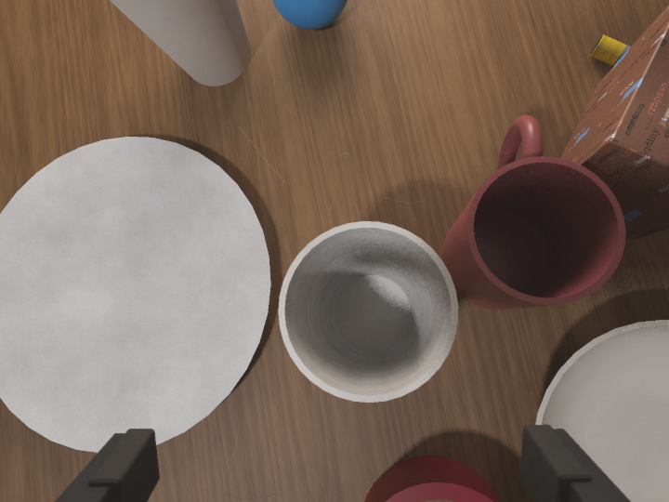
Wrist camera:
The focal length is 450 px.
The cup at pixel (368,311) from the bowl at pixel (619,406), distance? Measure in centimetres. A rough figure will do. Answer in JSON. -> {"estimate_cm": 16}
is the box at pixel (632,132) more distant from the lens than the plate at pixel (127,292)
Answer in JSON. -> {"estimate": false}
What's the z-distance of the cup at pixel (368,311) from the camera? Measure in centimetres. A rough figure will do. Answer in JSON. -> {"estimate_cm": 30}
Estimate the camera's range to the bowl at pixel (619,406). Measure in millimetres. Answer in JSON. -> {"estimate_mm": 270}
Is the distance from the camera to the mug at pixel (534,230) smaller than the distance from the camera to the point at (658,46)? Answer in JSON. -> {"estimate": false}
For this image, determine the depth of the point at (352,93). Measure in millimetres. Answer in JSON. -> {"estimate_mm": 325}
